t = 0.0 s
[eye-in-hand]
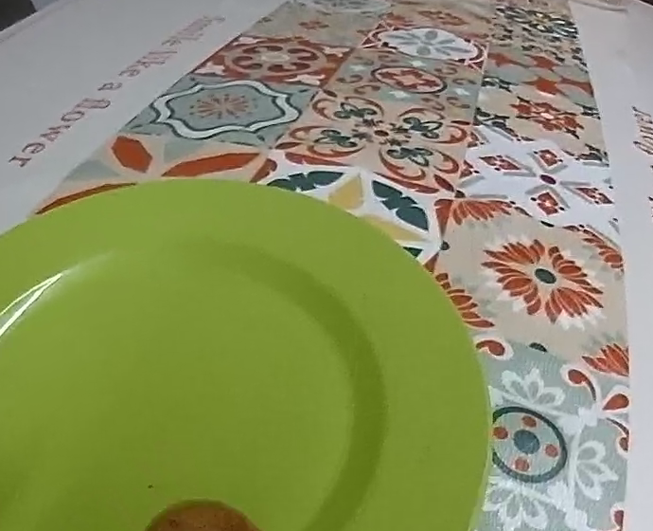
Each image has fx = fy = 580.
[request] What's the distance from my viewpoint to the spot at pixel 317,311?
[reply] 21.3 cm
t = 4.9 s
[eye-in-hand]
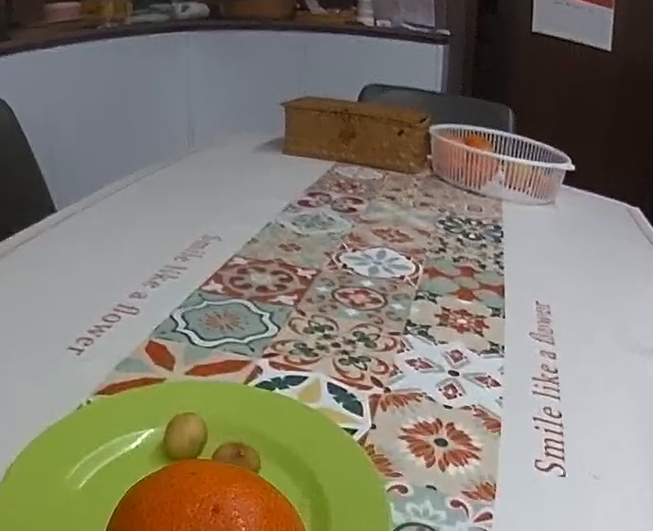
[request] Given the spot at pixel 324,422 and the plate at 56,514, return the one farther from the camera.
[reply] The spot at pixel 324,422
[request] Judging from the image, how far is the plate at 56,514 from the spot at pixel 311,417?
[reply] 16.5 cm
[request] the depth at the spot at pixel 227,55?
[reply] 195.3 cm
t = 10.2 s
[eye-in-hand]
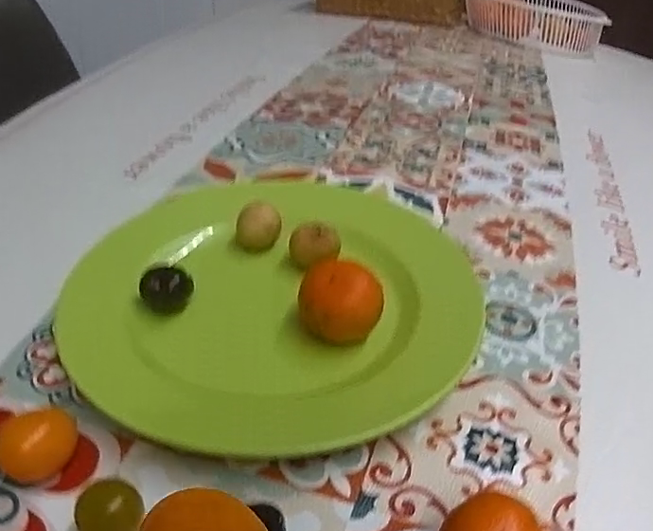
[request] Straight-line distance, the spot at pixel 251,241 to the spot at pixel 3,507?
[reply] 19.8 cm
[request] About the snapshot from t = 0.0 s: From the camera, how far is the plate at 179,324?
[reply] 20.9 cm
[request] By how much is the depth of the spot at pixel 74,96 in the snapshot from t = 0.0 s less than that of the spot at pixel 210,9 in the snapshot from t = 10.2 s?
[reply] 153.3 cm
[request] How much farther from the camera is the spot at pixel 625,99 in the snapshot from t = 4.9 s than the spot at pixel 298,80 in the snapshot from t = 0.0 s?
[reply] 168.2 cm
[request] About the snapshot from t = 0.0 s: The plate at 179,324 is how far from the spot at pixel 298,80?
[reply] 24.1 cm
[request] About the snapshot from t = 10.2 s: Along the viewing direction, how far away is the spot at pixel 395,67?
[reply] 70.1 cm
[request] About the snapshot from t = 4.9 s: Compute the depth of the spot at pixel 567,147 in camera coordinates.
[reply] 221.7 cm
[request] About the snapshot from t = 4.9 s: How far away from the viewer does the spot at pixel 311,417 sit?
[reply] 35.6 cm
